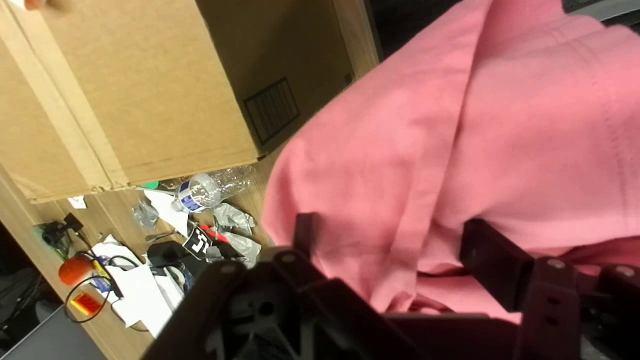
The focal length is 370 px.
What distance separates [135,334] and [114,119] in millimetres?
1038

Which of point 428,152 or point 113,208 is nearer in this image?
point 428,152

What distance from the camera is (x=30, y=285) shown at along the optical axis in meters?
2.624

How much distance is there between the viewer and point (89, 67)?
0.999ft

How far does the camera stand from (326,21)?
43.7 cm

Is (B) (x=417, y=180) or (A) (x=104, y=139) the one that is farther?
(A) (x=104, y=139)

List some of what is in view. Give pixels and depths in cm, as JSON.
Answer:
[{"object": "plastic bottle", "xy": [199, 193], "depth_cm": 65.8}]

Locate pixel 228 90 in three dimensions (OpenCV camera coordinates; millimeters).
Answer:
(-67, -67, 267)

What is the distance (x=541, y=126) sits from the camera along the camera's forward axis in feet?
0.445

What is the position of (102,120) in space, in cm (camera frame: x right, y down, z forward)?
(-19.7, -5.5, 32.9)

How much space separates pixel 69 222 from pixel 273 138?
899 millimetres

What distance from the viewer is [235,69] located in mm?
271

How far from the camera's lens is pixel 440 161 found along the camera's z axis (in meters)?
0.143

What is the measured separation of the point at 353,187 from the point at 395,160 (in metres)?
0.021

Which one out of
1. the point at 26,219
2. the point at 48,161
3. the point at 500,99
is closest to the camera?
the point at 500,99

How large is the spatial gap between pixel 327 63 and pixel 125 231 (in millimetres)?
716

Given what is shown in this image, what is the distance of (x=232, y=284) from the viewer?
105 mm

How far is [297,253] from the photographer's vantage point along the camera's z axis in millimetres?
123
